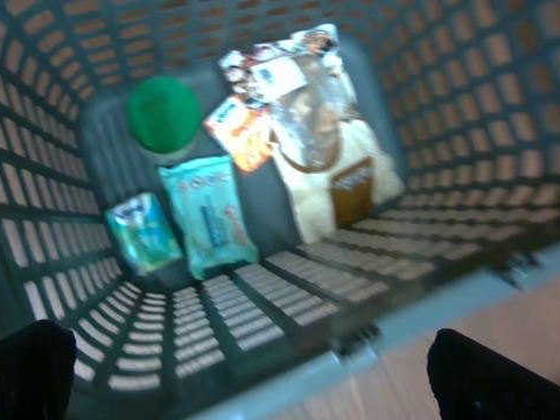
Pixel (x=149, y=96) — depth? roughly 32.9cm
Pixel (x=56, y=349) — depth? roughly 8.9cm
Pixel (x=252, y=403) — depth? roughly 16.7cm
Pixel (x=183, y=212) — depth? roughly 38.9cm
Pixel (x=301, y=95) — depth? roughly 41.5cm
